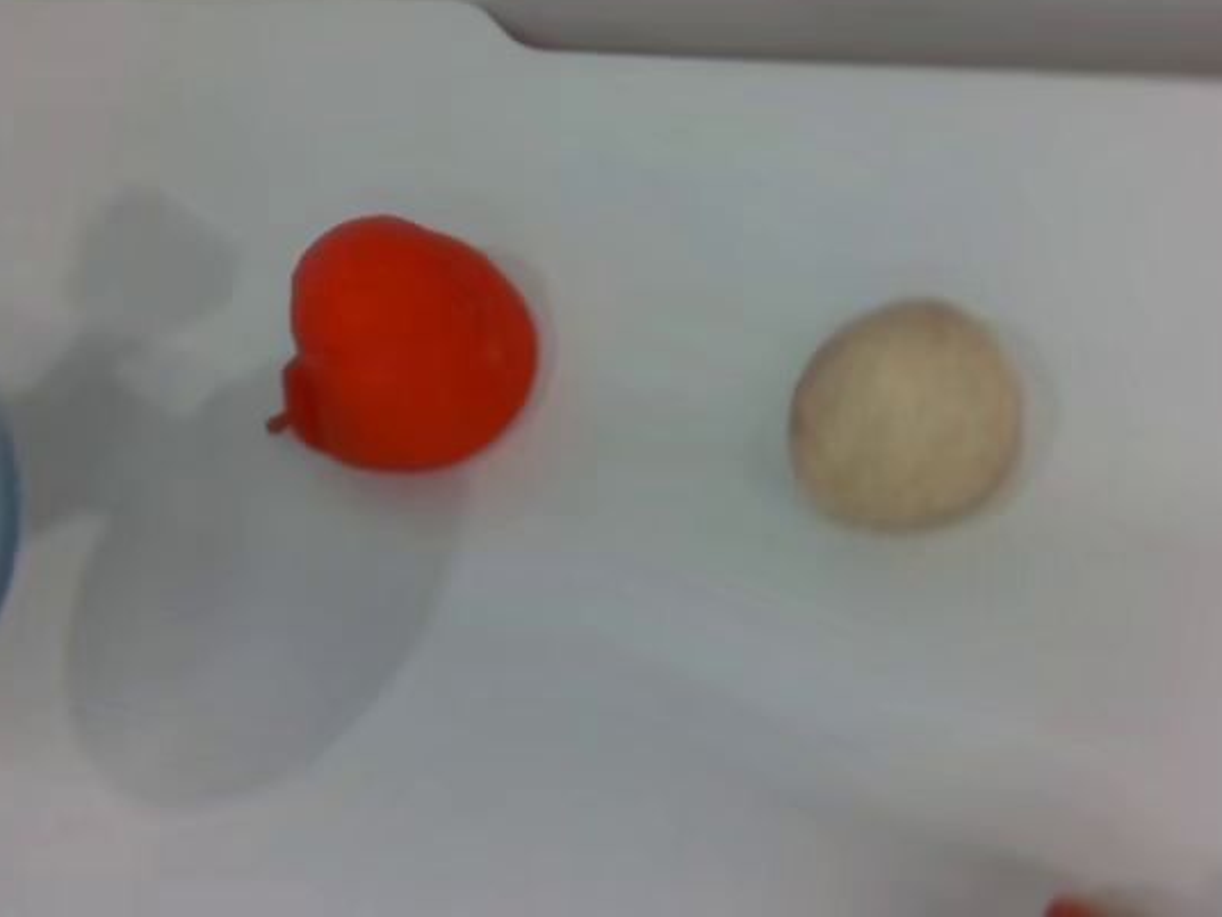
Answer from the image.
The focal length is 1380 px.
The small beige ball has a width of 5.8 centimetres.
A grasp on the red toy requires a jaw opening of about 7.3 centimetres.
Comparing the small beige ball and the red toy, the smaller distance from the camera belongs to the small beige ball.
